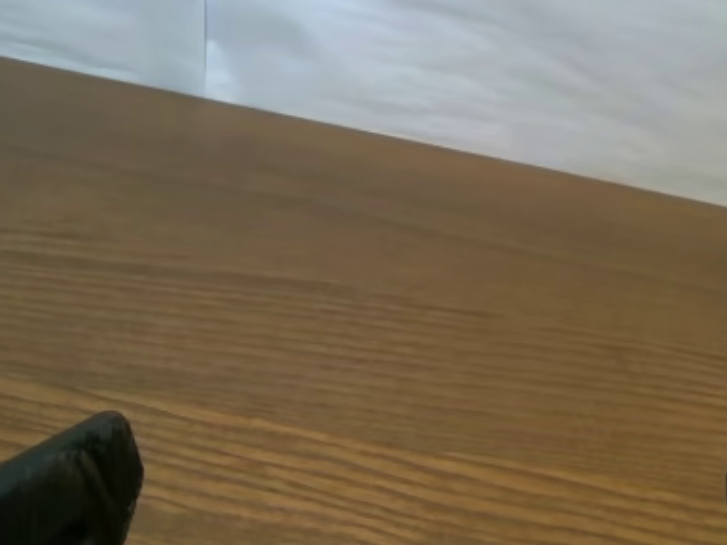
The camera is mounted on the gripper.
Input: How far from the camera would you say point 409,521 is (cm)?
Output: 27.5 cm
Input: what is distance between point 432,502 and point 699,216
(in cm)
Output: 45.2 cm
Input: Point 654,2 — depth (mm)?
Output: 513 mm
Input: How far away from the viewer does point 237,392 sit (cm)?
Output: 32.5 cm
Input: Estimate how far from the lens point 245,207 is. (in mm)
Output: 477 mm
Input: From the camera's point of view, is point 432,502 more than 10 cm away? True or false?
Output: True
